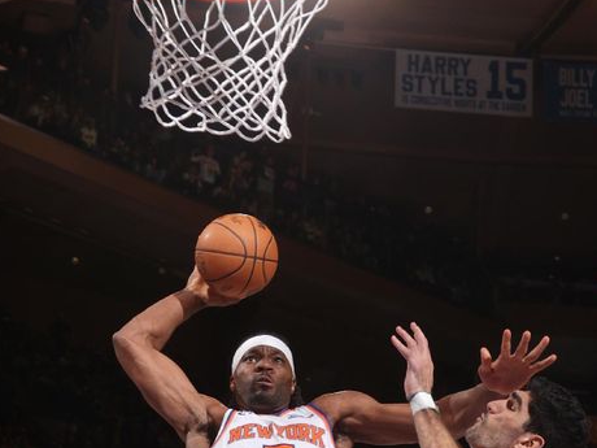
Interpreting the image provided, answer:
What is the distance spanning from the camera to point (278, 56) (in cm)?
832

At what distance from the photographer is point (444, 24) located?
23052 millimetres

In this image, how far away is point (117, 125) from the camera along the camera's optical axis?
19827 millimetres

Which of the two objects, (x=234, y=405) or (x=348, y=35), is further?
(x=348, y=35)

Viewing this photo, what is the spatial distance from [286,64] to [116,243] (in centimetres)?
520

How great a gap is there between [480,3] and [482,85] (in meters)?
1.84

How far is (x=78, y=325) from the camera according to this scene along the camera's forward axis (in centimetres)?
2278

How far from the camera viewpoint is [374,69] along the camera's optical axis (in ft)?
84.4

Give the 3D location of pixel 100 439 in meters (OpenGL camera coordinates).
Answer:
(-2.77, -3.02, -19.05)

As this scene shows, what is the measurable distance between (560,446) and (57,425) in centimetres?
1478

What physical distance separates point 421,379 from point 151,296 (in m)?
19.2

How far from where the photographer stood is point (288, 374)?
5.53 meters

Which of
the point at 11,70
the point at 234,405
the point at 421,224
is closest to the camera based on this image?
the point at 234,405

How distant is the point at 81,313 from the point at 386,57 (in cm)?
739

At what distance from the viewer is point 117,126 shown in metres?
19.8

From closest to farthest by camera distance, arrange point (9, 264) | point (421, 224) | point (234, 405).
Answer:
point (234, 405) < point (9, 264) < point (421, 224)

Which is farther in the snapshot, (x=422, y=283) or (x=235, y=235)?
(x=422, y=283)

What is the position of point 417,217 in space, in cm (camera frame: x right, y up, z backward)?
(233, 13, -2703)

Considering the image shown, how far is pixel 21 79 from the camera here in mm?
18282

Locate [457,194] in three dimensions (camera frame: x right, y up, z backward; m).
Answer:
(3.17, 0.59, -27.50)

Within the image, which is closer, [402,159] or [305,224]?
[305,224]

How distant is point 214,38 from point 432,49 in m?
4.21

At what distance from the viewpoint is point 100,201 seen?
19.4 m
